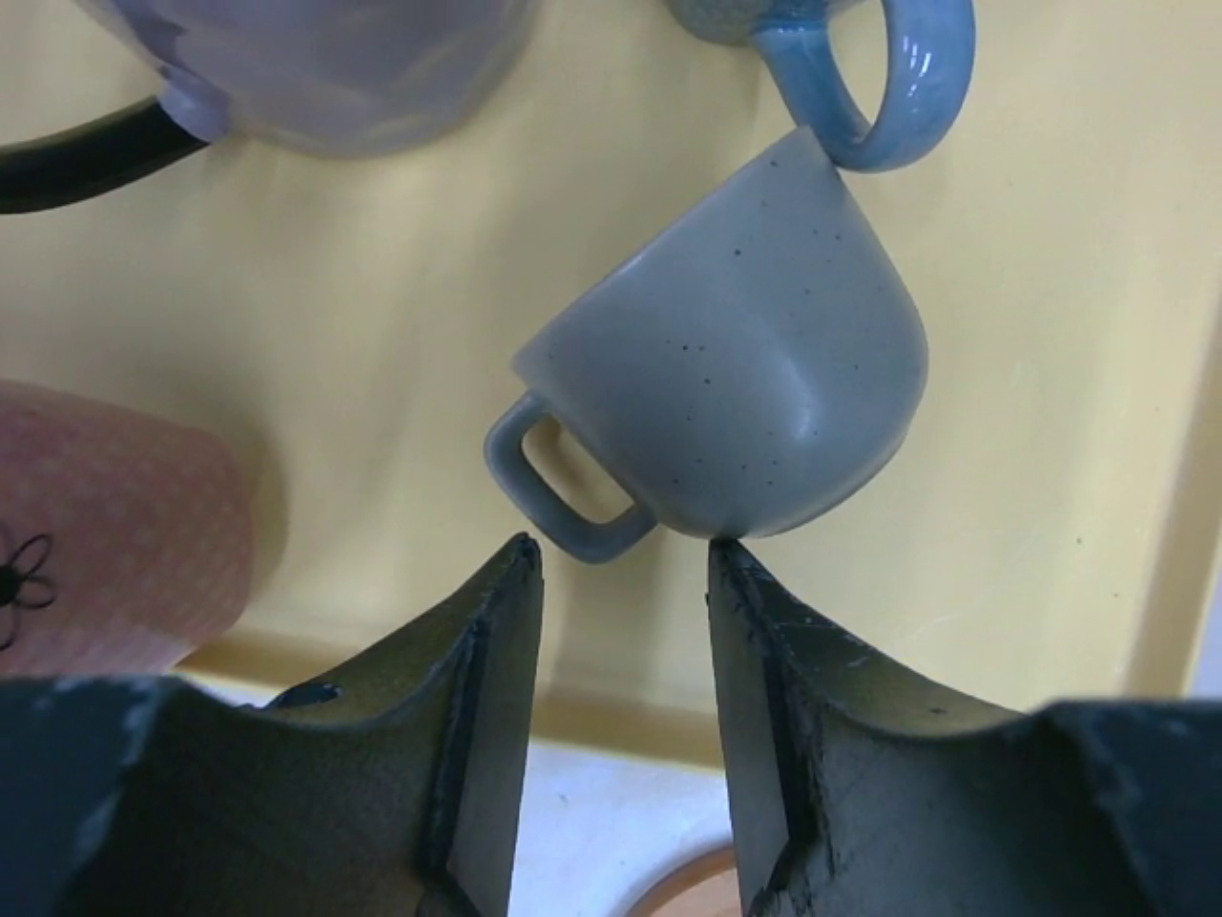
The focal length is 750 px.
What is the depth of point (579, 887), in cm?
17.5
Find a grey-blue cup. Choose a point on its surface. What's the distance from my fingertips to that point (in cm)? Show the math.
Where the fingertips would meet: pixel (625, 555), depth: about 14.9 cm
Grey-blue cup: pixel (736, 373), depth: about 11.1 cm
Ahead = object depth - fingertip depth = 11.1 - 14.9 = -3.8 cm
Right of the fingertips: about 1.6 cm
Down from the fingertips: about -3.2 cm
Straight-line distance = sqrt(ahead^2 + right^2 + down^2) = sqrt((-3.8)^2 + 1.6^2 + (-3.2)^2) = 5.2 cm
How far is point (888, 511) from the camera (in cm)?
17.8
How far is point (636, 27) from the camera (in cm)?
16.6
